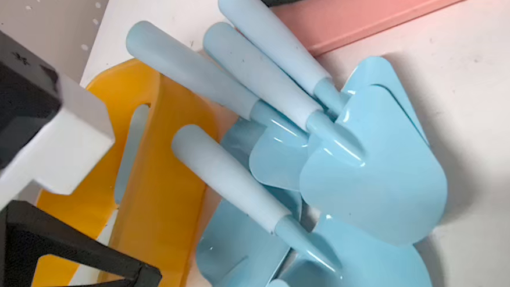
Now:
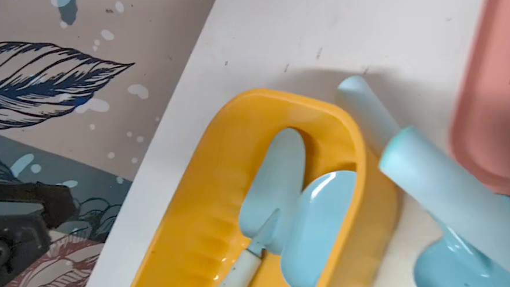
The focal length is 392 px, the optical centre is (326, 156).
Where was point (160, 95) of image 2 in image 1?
hidden
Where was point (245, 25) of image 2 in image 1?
[115, 51]
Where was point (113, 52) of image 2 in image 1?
hidden
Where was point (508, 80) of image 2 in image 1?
hidden
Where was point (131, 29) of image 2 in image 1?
hidden
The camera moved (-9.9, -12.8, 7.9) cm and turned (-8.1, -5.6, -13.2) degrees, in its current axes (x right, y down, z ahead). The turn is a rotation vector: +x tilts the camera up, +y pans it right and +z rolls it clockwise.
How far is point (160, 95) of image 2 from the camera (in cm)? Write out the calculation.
In image 1: hidden, so can't triangulate
Depth by eye ≈ 57.2 cm
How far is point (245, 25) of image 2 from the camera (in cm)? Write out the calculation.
In image 1: (115, 51)
Lens distortion: small, but non-square pixels can throw off triangulation
Depth by eye ≈ 46.4 cm
